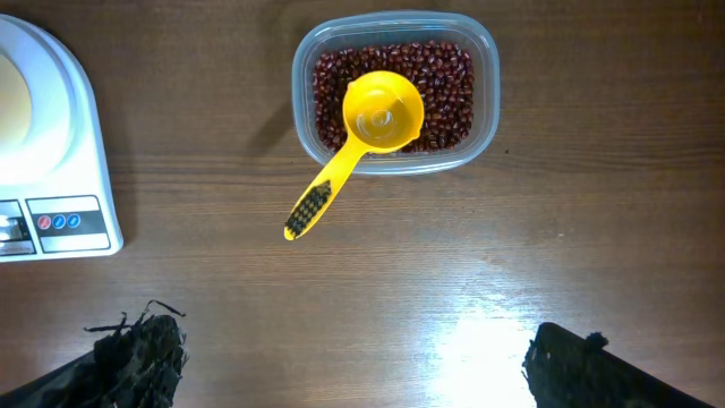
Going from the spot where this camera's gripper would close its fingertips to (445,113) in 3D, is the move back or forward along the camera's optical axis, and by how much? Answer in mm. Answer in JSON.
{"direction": "forward", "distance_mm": 221}

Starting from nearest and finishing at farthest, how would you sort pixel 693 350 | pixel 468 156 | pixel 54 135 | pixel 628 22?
pixel 468 156, pixel 54 135, pixel 628 22, pixel 693 350

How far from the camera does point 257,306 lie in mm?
387

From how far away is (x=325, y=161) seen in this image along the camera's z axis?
0.293 meters

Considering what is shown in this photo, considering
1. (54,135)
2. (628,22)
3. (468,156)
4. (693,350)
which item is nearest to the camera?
(468,156)

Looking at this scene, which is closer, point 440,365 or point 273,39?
point 273,39

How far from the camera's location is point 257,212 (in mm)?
371

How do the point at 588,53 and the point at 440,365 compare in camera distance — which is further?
the point at 440,365

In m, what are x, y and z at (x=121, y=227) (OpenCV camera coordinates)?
(-0.242, 0.024, 0.371)

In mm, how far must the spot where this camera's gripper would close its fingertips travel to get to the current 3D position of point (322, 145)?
227

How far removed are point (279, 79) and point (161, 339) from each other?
1.002ft

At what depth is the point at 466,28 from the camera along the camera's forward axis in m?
0.278

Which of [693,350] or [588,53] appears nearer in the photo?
[588,53]

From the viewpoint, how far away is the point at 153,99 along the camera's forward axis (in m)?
0.352

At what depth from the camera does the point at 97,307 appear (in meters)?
0.385

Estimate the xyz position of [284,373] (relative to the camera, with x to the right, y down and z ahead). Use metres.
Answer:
(-0.081, 0.186, 0.400)

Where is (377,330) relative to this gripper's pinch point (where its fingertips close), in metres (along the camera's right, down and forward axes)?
(0.020, 0.101, 0.298)

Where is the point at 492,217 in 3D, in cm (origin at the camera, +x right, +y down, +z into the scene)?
(13.5, 1.4, 37.5)

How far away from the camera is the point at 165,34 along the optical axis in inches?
13.49

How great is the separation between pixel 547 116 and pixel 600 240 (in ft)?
0.469

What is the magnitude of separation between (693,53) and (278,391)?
0.545 meters

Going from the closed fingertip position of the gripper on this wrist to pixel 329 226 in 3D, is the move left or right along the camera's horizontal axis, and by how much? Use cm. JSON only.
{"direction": "left", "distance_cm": 3.1}

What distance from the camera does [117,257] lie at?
376 millimetres

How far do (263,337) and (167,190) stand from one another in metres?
0.181

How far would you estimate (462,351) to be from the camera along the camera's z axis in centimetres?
39.9

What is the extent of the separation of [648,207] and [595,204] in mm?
57

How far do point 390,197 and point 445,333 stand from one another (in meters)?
0.160
